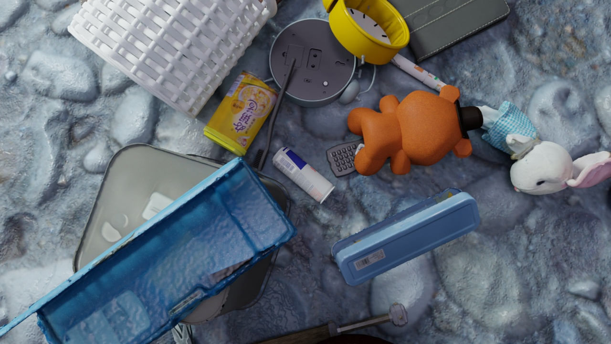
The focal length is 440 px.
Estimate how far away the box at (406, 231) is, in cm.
61.8
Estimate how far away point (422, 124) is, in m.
0.542
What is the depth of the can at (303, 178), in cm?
62.3
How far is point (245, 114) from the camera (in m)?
0.584
